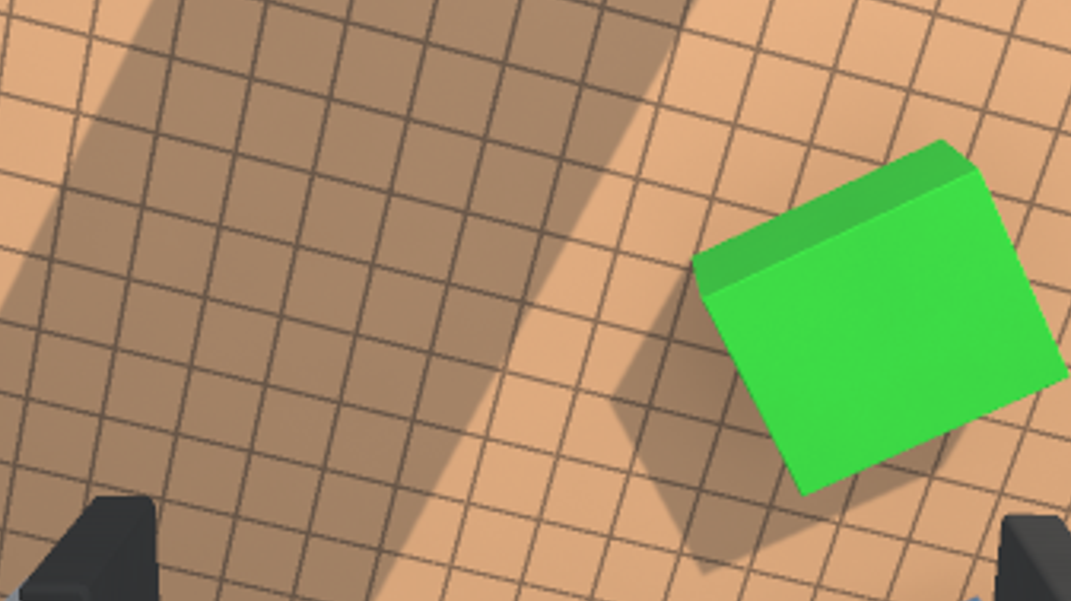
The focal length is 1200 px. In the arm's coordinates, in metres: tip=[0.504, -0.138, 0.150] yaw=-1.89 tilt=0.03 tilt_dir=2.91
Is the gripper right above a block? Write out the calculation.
Block: pixel (878, 316)
Where the gripper would land: (586, 228)
Gap right in the picture ≈ 0.048 m
Gap up in the picture ≈ -0.007 m
Picture right, in the arm's axes = (cos(yaw), sin(yaw)) = (cos(-1.89), sin(-1.89)) = (-0.314, -0.949)
Picture up, in the arm's axes = (-sin(yaw), cos(yaw)) = (0.949, -0.314)
Move = gap right × picture right + gap up × picture up = 0.048 × (-0.314, -0.949) + (-0.007) × (0.949, -0.314) = (-0.022, -0.043) m
New position = tip + move = (0.504, -0.138) + (-0.022, -0.043) = (0.482, -0.181) m
Distance to move = √((-0.022)² + (-0.043)²) = 0.048 m
Lined up (within 0.02 m)? 0.048 ≥ 0.02, so no
